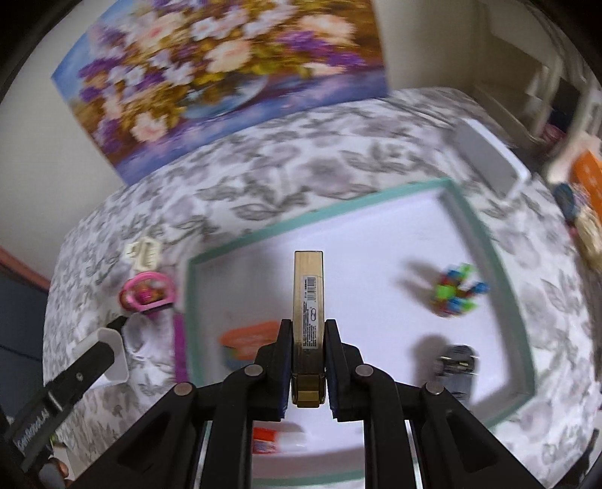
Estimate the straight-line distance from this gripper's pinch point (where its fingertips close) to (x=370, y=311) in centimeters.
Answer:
8.6

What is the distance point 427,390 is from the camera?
6.3 cm

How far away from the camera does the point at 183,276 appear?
262 millimetres

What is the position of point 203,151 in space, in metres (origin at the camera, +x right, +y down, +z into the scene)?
(-0.190, -0.212, 0.365)

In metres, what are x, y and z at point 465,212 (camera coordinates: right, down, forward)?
(0.161, -0.053, 0.187)

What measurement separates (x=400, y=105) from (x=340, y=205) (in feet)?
0.87

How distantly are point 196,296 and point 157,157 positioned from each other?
0.35m

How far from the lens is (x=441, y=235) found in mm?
204

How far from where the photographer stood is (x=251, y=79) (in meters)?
0.28

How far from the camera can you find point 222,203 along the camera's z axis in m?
0.29

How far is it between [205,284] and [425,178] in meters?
0.29

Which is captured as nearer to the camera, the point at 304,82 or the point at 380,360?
the point at 380,360

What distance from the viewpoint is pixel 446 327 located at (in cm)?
17.2

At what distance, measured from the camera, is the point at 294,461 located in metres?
0.15

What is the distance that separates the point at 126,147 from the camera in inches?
13.05

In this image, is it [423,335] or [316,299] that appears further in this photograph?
[423,335]

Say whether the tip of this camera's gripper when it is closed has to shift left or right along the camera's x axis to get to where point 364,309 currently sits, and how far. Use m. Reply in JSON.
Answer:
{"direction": "right", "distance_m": 0.051}

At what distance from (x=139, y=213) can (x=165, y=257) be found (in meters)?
0.16

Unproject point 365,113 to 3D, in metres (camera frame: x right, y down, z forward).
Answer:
(0.097, -0.243, 0.304)

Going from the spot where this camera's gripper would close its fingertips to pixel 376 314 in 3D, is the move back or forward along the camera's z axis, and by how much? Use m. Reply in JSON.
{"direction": "forward", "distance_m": 0.063}

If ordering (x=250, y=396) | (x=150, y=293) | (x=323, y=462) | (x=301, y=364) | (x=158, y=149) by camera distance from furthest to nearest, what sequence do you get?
(x=158, y=149) > (x=150, y=293) > (x=323, y=462) > (x=301, y=364) > (x=250, y=396)

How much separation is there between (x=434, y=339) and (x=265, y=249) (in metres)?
0.19

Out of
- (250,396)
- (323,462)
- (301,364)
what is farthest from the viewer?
(323,462)

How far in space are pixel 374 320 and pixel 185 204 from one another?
29.0 cm

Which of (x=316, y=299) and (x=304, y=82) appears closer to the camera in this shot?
(x=316, y=299)

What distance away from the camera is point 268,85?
0.29 m

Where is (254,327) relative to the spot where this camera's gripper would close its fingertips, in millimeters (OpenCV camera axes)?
(-46, 17, 64)
